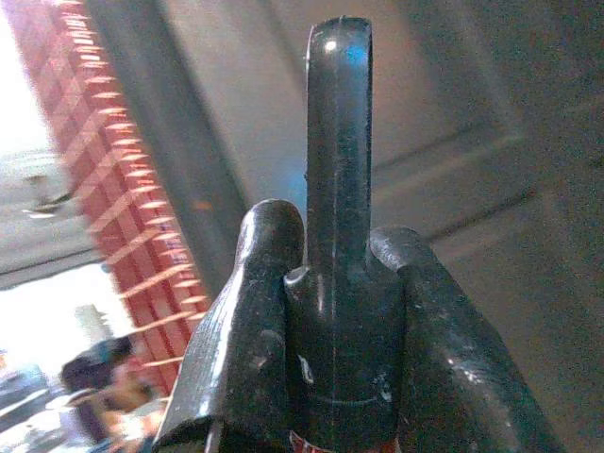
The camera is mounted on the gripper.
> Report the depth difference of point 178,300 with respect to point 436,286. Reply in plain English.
Around 376 millimetres, I think.
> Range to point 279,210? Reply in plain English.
It's about 96 millimetres away.
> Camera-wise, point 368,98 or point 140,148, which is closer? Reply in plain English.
Point 368,98, it seems.
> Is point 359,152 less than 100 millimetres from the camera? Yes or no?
yes
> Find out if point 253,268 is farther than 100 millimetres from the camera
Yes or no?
no
